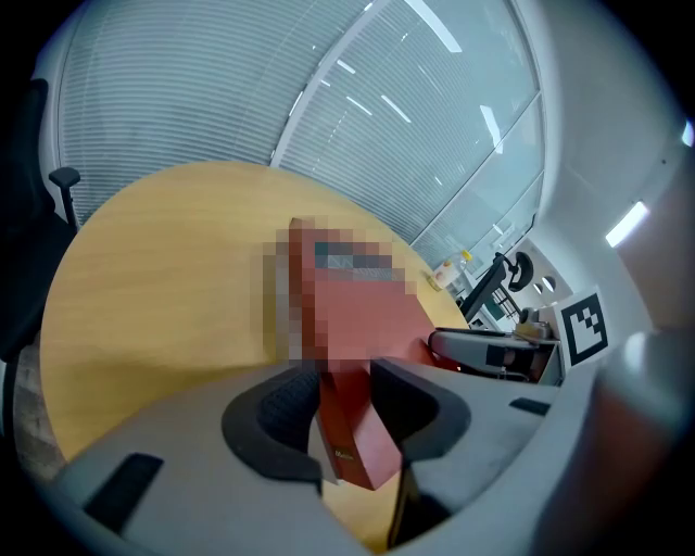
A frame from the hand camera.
**Question:** Pick the nearer of the surface at (x=387, y=247) and the surface at (x=219, y=342).
**Answer:** the surface at (x=219, y=342)

**Question:** How much distance separates the camera from the surface at (x=283, y=190) in inches?
**Answer:** 17.1 inches

**Question:** the surface at (x=299, y=303) or the surface at (x=268, y=286) nearer to camera
**Answer:** the surface at (x=299, y=303)

**Question:** Is the camera closer to the surface at (x=364, y=333) than to the surface at (x=224, y=223)? Answer yes or no.
**Answer:** yes

